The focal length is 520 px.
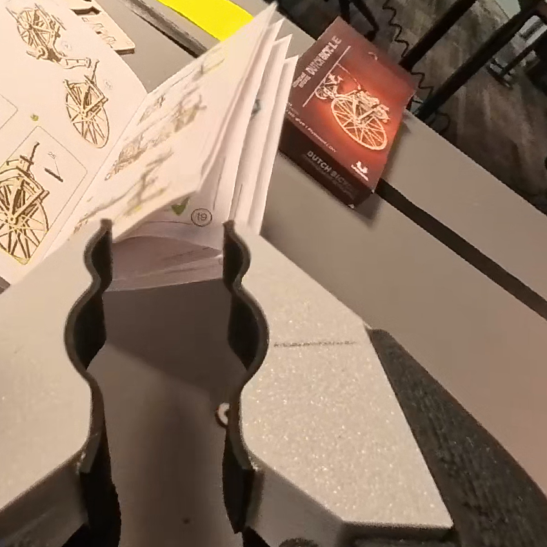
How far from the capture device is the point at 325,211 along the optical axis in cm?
33.3

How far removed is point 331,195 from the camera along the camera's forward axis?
0.350 m

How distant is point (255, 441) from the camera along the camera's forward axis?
0.075m

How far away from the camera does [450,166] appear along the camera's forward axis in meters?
0.502

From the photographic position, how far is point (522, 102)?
13.376 ft

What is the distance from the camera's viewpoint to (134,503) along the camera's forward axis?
16.2 centimetres

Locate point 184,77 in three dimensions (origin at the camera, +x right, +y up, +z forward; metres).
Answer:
(-0.044, 0.093, 0.244)

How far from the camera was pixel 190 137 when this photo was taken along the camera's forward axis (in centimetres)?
18.6

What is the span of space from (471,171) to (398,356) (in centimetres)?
46.8

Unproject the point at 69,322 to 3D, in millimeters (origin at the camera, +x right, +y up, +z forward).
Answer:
(-38, -9, 90)

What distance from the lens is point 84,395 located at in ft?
0.252
